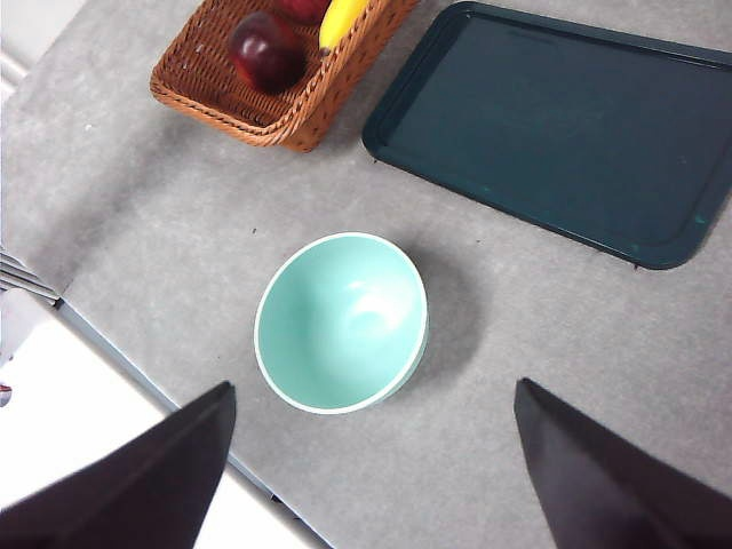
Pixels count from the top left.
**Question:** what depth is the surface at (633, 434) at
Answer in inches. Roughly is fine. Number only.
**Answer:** 12

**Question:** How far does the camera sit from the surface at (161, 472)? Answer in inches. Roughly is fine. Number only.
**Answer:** 3

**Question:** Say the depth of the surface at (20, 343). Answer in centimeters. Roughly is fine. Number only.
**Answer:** 51

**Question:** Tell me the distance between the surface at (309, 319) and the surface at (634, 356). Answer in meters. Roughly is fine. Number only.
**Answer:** 0.22

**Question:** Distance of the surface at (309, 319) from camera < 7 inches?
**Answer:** No.

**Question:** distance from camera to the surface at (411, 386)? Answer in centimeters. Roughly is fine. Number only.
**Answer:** 35

